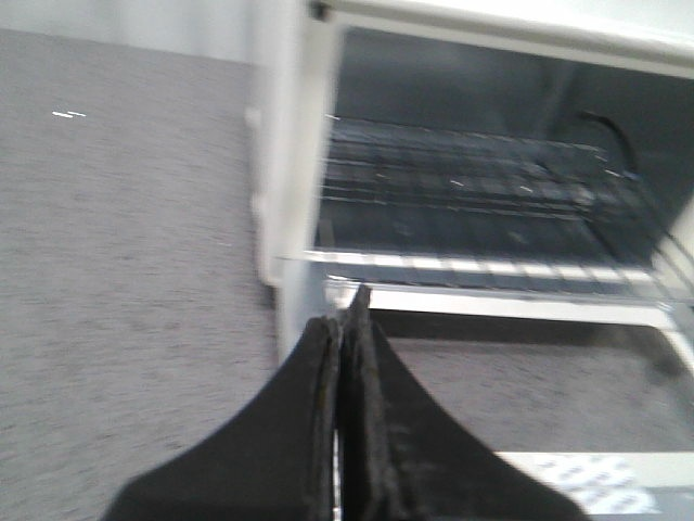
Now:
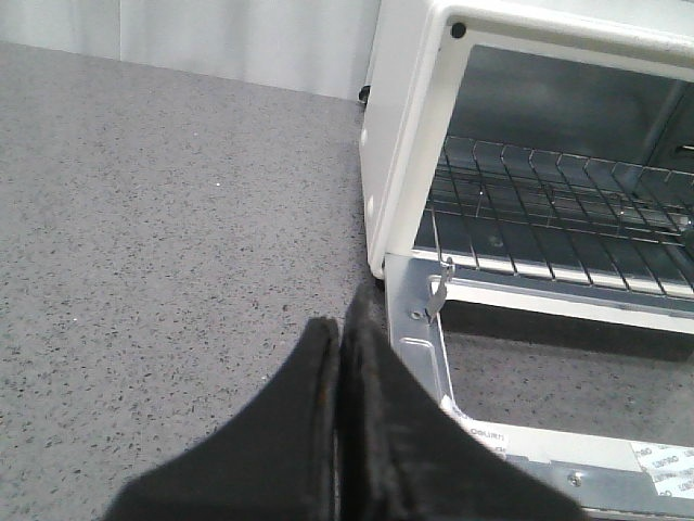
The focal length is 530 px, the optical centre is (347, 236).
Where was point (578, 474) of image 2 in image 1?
hidden
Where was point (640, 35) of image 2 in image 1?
[529, 19]
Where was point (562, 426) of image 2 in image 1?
hidden
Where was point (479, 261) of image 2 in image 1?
[380, 257]
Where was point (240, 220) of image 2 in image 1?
[118, 221]
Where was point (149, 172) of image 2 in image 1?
[8, 167]
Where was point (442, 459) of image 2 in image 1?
on the gripper
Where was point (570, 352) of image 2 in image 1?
[475, 344]
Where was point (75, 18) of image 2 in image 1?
out of view
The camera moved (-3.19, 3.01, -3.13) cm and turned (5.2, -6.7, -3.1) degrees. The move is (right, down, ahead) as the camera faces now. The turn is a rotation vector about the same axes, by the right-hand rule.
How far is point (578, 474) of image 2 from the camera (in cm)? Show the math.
Same point in image 1: hidden, so can't triangulate
Estimated depth: about 25.0 cm
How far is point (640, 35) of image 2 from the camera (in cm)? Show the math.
Same point in image 1: (529, 19)
Lens distortion: small
Corrected for the turn = (529, 19) rotated by (-5.2, 6.7, 3.1) degrees = (605, 76)
Parallax in y = 76 - 35 = 41 px
Pixels from centre = 76 - 236 = -160 px
Depth = (focal length * move down - pixels from centre * move ahead) / parallax = (530 * 3.01 - (-160) * (-3.13)) / 41 = (1595.3 - 500.8) / 41 = 1094.5 / 41 = 26.7 cm
